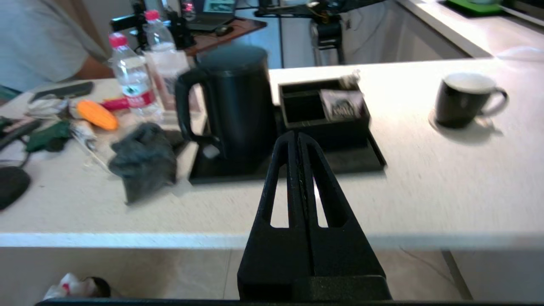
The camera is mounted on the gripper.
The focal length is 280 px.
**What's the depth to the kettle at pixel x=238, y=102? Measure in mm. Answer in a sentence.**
I'd estimate 475 millimeters.

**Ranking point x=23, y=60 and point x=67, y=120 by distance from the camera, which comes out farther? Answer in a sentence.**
That's point x=23, y=60.

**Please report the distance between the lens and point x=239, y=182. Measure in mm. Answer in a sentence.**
I'd say 502 millimeters.

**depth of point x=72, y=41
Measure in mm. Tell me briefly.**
Maybe 953 millimeters.

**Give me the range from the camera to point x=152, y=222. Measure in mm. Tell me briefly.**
453 millimeters from the camera.

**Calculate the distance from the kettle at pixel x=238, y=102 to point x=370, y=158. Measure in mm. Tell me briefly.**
~261 millimeters

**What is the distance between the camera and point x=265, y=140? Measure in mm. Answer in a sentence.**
It's 544 millimeters away.

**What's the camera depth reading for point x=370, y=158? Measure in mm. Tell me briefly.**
Roughly 507 millimeters from the viewpoint.

